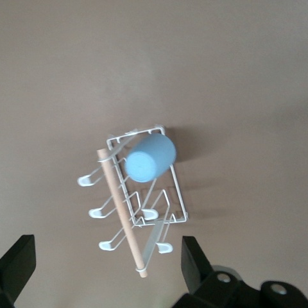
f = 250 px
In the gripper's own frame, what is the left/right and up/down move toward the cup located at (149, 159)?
2.0 in to the right; 1.5 in up
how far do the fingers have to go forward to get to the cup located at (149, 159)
9.2 in
